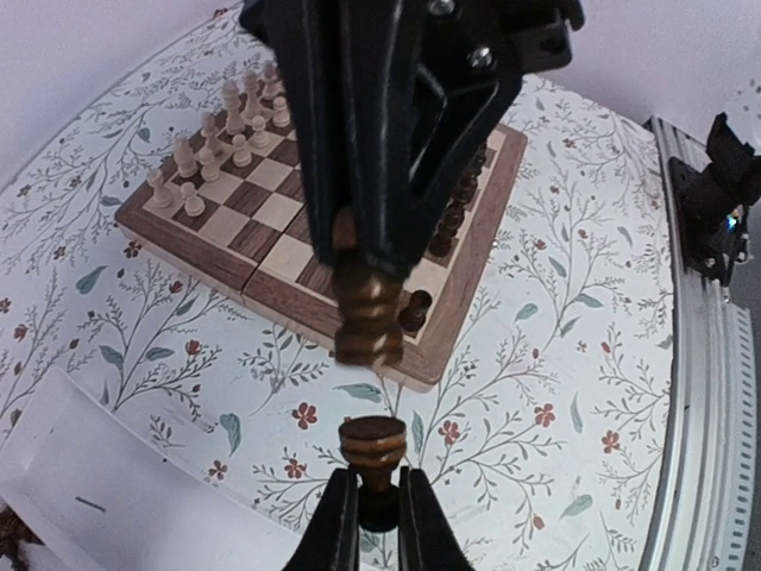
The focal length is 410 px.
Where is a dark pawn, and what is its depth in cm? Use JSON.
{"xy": [369, 338], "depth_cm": 8.5}
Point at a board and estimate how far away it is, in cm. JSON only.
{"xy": [246, 246], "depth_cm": 28.0}
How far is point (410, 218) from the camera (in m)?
0.09
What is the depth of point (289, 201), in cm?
30.5
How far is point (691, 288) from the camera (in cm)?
34.2
